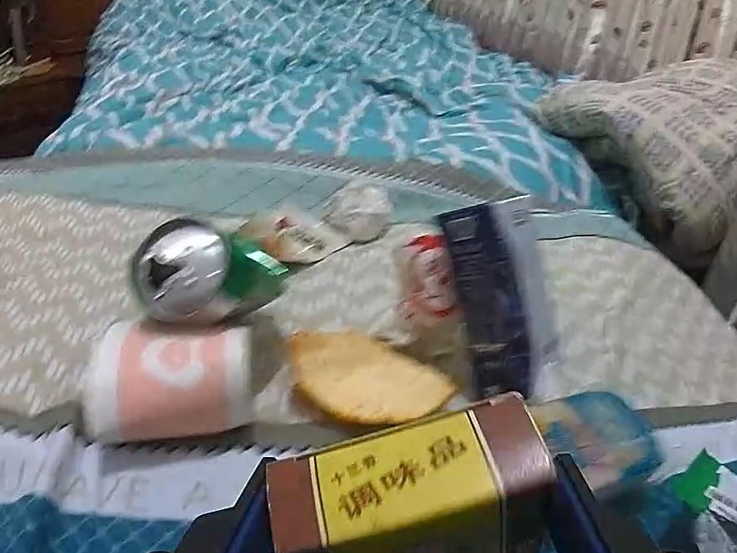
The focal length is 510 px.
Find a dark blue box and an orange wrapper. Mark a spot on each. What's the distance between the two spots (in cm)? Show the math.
Dark blue box: at (494, 294), depth ≈ 28.0 cm
Orange wrapper: at (366, 377), depth ≈ 29.3 cm
Gap in the image plane ≈ 8.6 cm
Depth gap = 29.3 - 28.0 = 1.3 cm
Straight-line distance = √(gap in the image plane² + depth gap²) = √(8.6² + 1.3²) = 8.7 cm
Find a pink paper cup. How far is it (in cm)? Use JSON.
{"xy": [168, 385], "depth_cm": 22.1}
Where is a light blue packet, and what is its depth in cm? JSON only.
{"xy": [597, 435], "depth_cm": 26.4}
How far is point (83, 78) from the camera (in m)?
1.227
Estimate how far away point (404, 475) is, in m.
0.099
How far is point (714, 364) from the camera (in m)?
0.433
